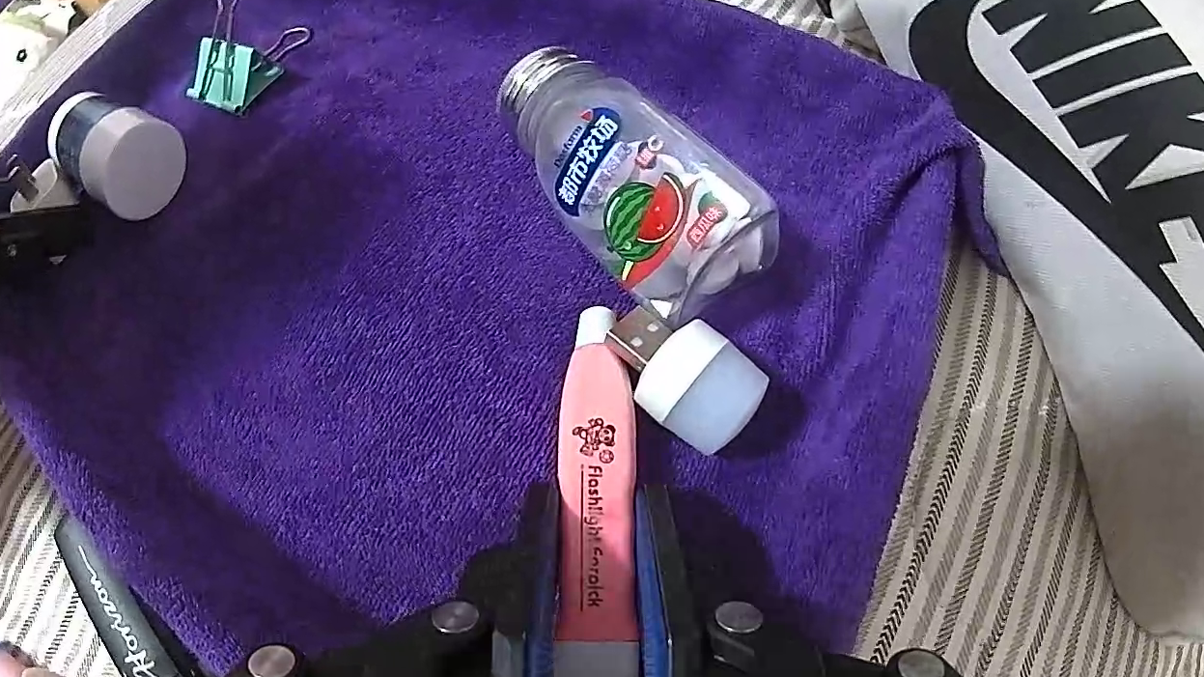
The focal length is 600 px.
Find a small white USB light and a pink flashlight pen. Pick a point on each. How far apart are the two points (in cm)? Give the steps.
Small white USB light: at (696, 381), depth ≈ 11.6 cm
Pink flashlight pen: at (600, 479), depth ≈ 11.8 cm
Difference in the image plane ≈ 2.7 cm
Depth difference = 11.8 - 11.6 = 0.2 cm
Distance = sqrt(difference in the image plane^2 + depth difference^2) = sqrt(2.7^2 + 0.2^2) = 2.7 cm
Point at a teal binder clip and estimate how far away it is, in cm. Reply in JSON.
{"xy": [231, 68], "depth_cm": 17.5}
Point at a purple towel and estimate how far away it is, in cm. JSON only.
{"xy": [353, 314], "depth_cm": 14.6}
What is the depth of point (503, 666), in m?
0.067
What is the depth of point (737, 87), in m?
0.162
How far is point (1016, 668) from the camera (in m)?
0.110
